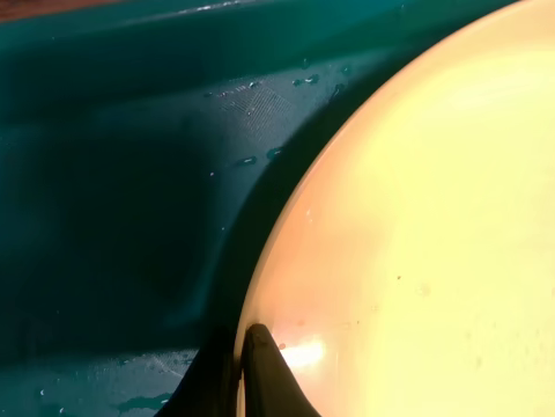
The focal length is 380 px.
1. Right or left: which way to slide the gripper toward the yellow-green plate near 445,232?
right
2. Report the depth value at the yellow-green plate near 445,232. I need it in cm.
10.3
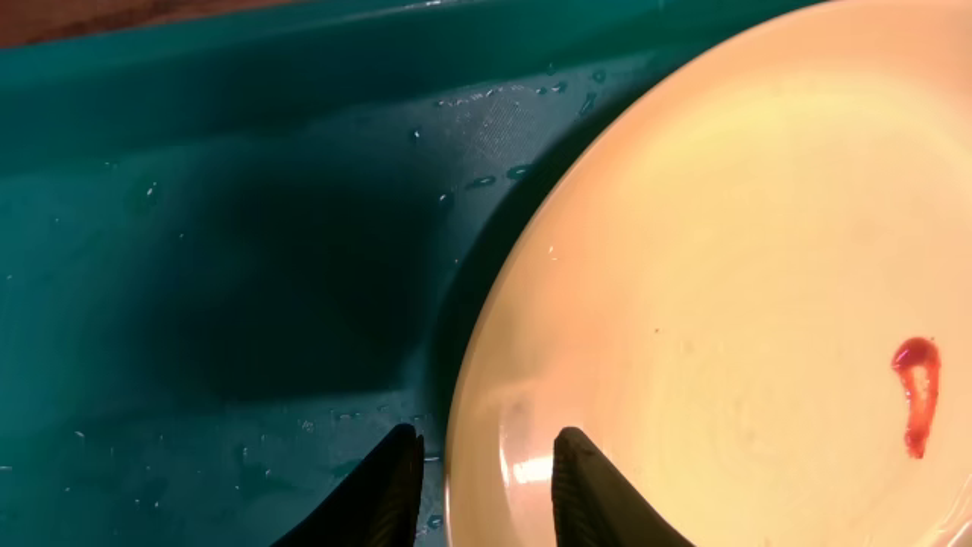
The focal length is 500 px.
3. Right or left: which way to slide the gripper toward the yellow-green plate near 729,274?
right
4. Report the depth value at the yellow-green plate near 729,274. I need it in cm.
11.3
